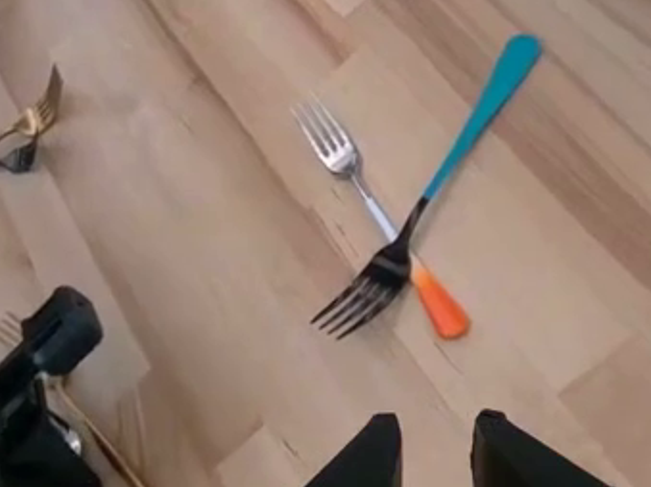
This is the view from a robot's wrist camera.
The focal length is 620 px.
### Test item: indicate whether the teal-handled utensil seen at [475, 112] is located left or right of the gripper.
right

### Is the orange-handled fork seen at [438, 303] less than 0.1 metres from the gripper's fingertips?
no

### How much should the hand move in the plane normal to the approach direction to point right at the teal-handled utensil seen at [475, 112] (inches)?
right: 1.6 inches, up: 1.9 inches

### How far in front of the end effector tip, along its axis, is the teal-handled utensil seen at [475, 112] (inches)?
10.8 inches

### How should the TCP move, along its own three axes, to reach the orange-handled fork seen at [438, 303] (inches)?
right: 0.7 inches, down: 1.9 inches, forward: 8.7 inches

